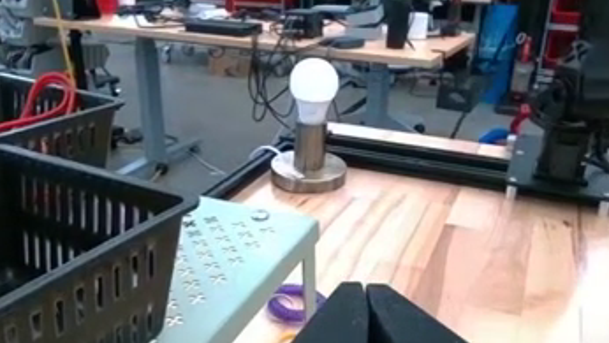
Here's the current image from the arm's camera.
For this image, determine the depth of the spot at (x=236, y=88).
1. 4176 mm
2. 6031 mm
Answer:
1
For this image, determine the depth of the spot at (x=92, y=162).
1. 80 mm
2. 299 mm
3. 155 mm
Answer:
2
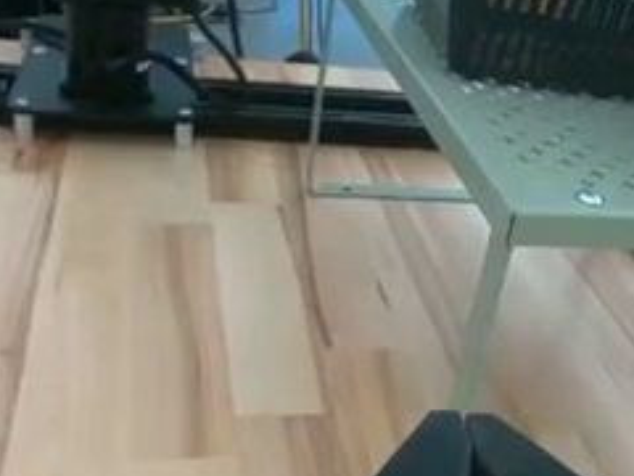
For this image, determine the depth of the spot at (x=307, y=202).
1. 2000 mm
2. 577 mm
3. 1074 mm
4. 3722 mm
Answer:
2
For this image, determine the depth of the spot at (x=27, y=453).
1. 92 mm
2. 180 mm
3. 47 mm
4. 353 mm
Answer:
4
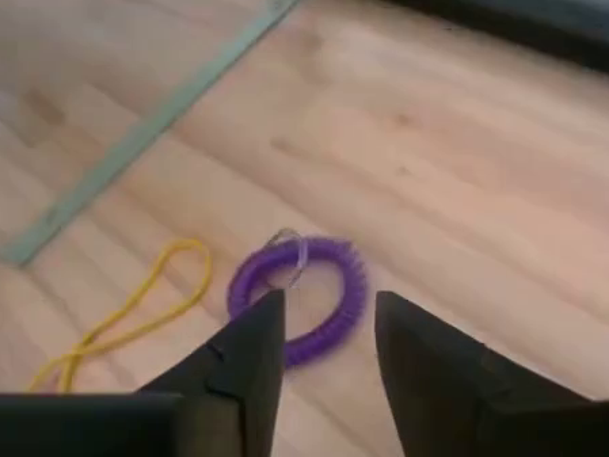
For this image, determine the depth of the spot at (x=408, y=163).
1. 135 mm
2. 192 mm
Answer:
2
For this image, determine the depth of the spot at (x=148, y=132).
1. 500 mm
2. 336 mm
3. 225 mm
Answer:
3
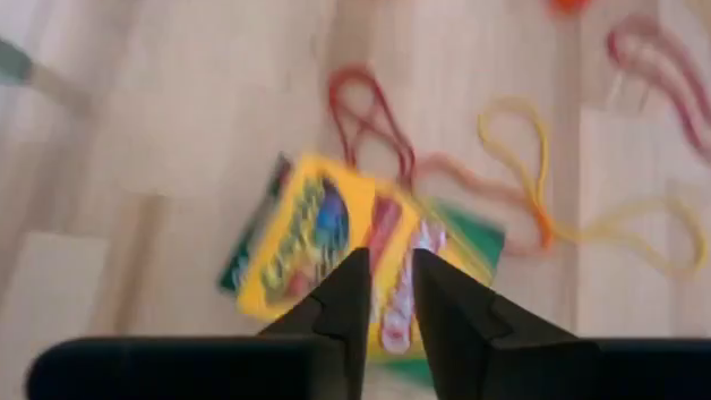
For this image, determine the depth of the spot at (x=43, y=272).
1. 737 mm
2. 360 mm
3. 1508 mm
4. 176 mm
Answer:
4
For this image, determine the depth of the spot at (x=523, y=127).
1. 194 mm
2. 128 mm
3. 84 mm
Answer:
1
